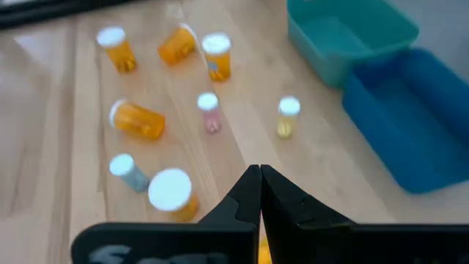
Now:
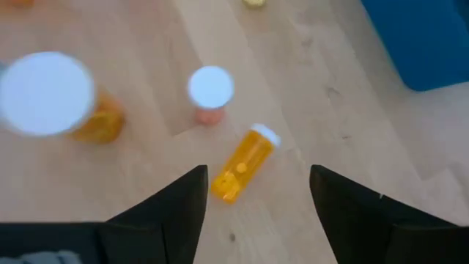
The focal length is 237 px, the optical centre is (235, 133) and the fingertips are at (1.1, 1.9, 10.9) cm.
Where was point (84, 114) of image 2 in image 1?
[184, 201]
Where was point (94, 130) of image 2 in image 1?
[183, 212]
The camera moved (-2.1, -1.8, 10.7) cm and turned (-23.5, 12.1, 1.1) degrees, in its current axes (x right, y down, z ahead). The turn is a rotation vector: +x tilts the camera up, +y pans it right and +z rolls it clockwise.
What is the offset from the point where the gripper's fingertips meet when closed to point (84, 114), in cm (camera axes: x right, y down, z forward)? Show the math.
In image 1: (184, 201)
Lens distortion: small
With the camera's turn undone = (184, 201) rotated by (23.5, -12.1, -1.1) degrees = (131, 104)
Disparity in x = 131 − 84 = 47 px
Pixels from centre = 131 − 235 = -104 px
Depth = (focal length × move right − pixels from centre × move ahead) / disparity = (237 × (-2.1) − (-104) × 10.7) / 47 = (-497.7 − (-1112.8)) / 47 = 615.1 / 47 = 13.1 cm
Right of the camera = (x − centre x) × depth / focal length = (84 − 235) × 13.1 / 237 = -8.3 cm
Down from the camera = (y − centre y) × depth / focal length = (114 − 133) × 13.1 / 237 = -1.1 cm
From the fingertips = (right, down, depth) − fingertips = (-8.3, -1.1, 13.1) − (1.1, 1.9, 10.9) = (-9.4, -3.0, 2.2) cm
Between the fingers? no
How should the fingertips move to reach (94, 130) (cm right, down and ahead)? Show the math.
In image 1: (183, 212)
Lens distortion: small
With the camera's turn undone = (183, 212) rotated by (23.5, -12.1, -1.1) degrees = (131, 115)
Disparity in x = 131 − 94 = 37 px
Pixels from centre = 131 − 235 = -104 px
Depth = (focal length × move right − pixels from centre × move ahead) / disparity = (237 × (-2.1) − (-104) × 10.7) / 37 = (-497.7 − (-1112.8)) / 37 = 615.1 / 37 = 16.6 cm
Right of the camera = (x − centre x) × depth / focal length = (94 − 235) × 16.6 / 237 = -9.9 cm
Down from the camera = (y − centre y) × depth / focal length = (130 − 133) × 16.6 / 237 = -0.2 cm
From the fingertips = (right, down, depth) − fingertips = (-9.9, -0.2, 16.6) − (1.1, 1.9, 10.9) = (-11.0, -2.1, 5.7) cm
Between the fingers? no
